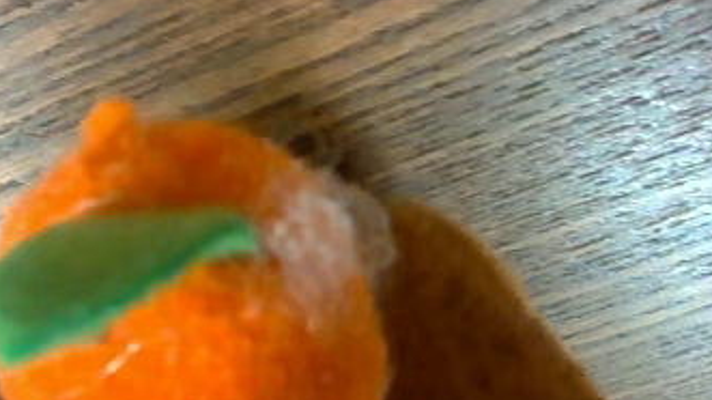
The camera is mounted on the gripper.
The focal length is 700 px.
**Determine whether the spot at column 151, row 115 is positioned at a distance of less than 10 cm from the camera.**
Yes.

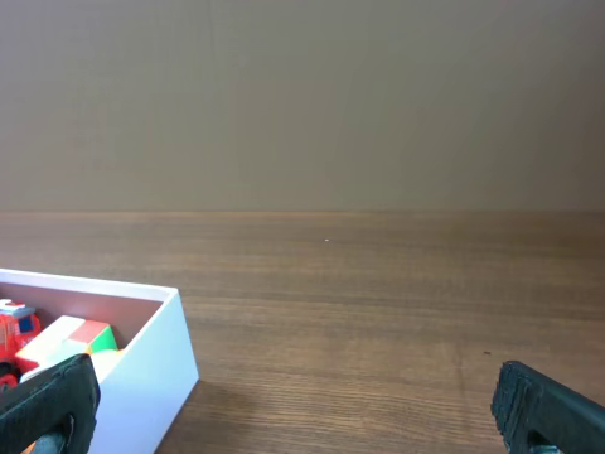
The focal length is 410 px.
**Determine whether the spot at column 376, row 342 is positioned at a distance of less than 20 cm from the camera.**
No.

